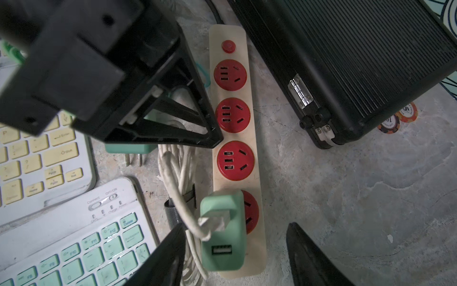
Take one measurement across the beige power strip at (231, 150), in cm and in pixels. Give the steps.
True size ≈ 4.5 cm
Endpoints: (212, 152), (256, 149)
Size in the image = √((256 − 212)² + (152 − 149)²) = 44 px
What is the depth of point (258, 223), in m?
0.15
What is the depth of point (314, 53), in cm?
16.3
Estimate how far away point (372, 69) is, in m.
0.17
